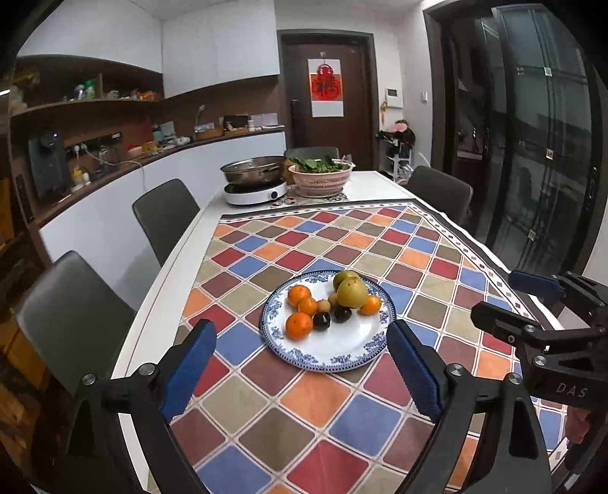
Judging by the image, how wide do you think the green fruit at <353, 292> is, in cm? 4.9 cm
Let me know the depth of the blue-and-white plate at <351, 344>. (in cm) 32.6 cm
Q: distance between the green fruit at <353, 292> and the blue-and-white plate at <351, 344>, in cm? 7.8 cm
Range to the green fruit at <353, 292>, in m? 0.340 m
